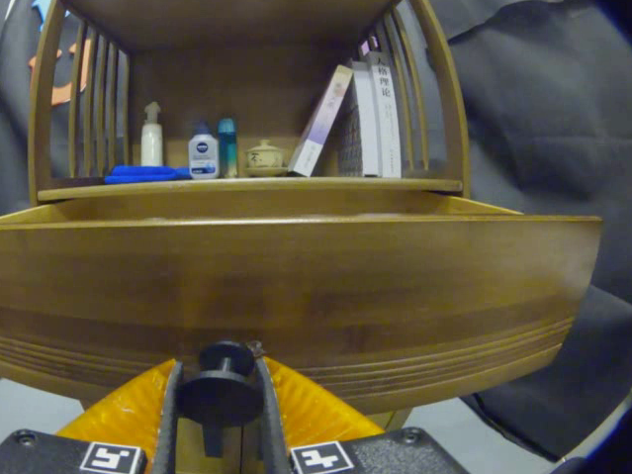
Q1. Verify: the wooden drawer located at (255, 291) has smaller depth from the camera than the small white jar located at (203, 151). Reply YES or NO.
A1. YES

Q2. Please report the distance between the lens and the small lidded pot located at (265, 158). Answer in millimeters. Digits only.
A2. 592

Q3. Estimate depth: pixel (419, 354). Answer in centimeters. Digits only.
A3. 17.1

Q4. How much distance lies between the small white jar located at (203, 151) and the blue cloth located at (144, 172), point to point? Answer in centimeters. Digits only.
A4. 14.6

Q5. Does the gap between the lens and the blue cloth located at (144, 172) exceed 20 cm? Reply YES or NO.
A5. YES

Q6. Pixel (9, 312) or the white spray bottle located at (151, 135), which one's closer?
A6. pixel (9, 312)

